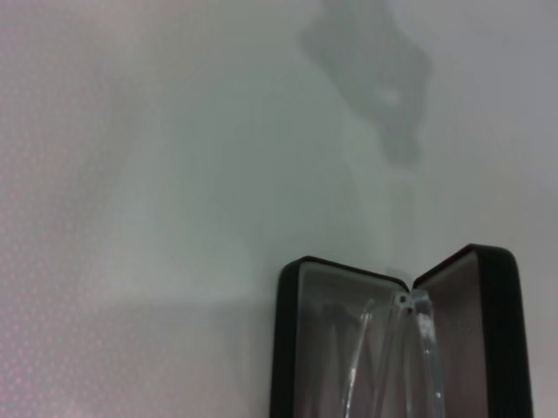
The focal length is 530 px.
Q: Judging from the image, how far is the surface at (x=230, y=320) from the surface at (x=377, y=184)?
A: 11.2 centimetres.
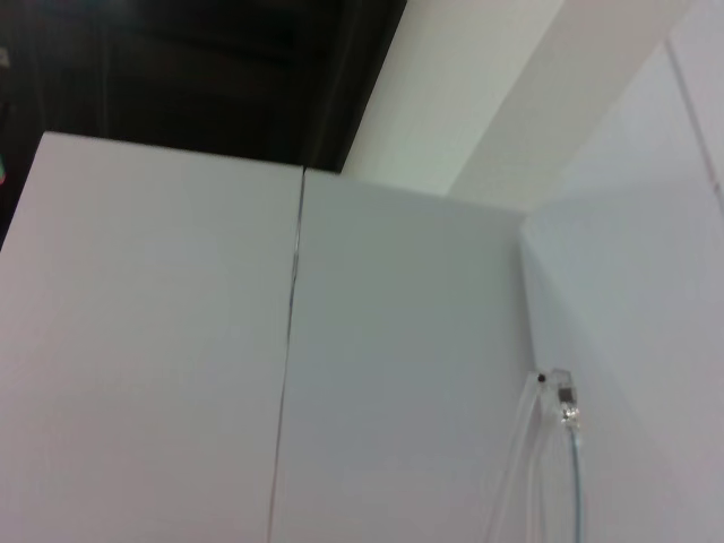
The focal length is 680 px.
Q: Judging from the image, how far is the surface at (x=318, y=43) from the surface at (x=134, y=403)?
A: 291.7 centimetres.
